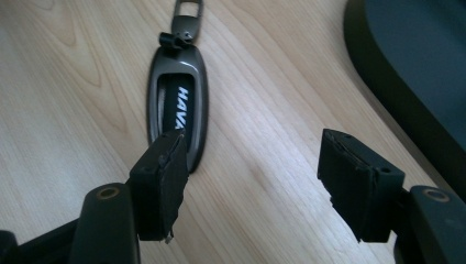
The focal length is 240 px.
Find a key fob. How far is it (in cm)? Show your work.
Location: (177, 94)
Edges: (147, 108), (207, 108)
Apparent span = 207 - 147 = 60 px
Actual span ≈ 3.9 cm
Distance = focal length * actual span / apparent span = 240 * 3.9 / 60 = 15.6 cm
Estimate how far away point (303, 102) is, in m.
0.176
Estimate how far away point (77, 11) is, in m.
0.184
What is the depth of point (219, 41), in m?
0.183
